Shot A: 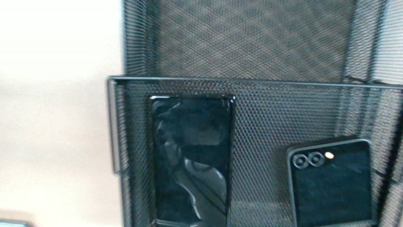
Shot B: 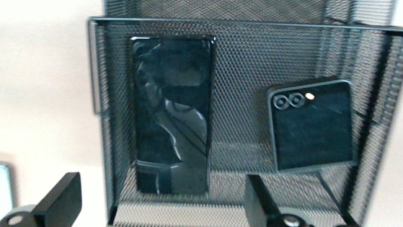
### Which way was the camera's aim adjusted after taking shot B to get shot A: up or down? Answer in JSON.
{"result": "up"}

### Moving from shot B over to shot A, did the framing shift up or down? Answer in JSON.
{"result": "up"}

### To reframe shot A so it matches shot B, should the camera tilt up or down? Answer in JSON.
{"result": "down"}

